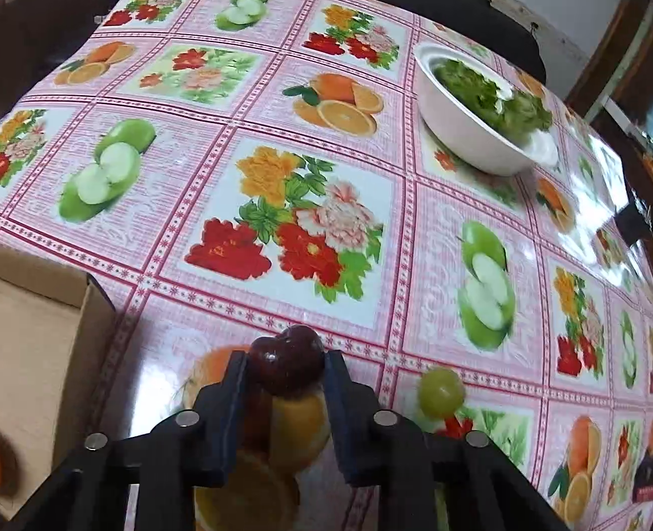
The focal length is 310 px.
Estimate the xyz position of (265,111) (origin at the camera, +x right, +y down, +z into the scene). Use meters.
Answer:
(-0.040, -0.109, 0.198)

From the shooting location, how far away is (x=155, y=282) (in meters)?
0.13

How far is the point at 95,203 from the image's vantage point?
137 mm

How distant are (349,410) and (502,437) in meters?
0.12

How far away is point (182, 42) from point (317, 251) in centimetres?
25.9

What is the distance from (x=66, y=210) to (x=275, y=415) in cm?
16.1

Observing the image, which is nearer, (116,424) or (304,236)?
(116,424)

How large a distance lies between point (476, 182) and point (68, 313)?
0.28m

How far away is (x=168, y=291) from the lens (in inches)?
5.05

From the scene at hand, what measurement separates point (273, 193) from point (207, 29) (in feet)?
0.75

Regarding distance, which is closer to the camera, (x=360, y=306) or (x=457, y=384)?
(x=457, y=384)

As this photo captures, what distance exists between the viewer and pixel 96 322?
0.09m

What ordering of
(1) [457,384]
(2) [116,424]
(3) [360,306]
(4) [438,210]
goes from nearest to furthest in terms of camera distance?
(2) [116,424] → (1) [457,384] → (3) [360,306] → (4) [438,210]

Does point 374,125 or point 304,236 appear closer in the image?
point 304,236

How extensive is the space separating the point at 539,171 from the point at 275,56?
0.984ft

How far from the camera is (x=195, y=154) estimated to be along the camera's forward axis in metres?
0.17

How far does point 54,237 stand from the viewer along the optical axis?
0.399 ft

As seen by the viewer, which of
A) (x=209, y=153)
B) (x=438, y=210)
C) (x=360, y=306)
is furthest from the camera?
(x=438, y=210)

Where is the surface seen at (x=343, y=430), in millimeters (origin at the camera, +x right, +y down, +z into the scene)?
(6, 44, 75)

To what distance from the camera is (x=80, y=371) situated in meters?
0.08

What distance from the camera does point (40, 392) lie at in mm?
83

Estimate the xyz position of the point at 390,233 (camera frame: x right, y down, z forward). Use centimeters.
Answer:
(3.6, -1.8, 17.4)

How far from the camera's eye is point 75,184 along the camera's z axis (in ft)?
0.45
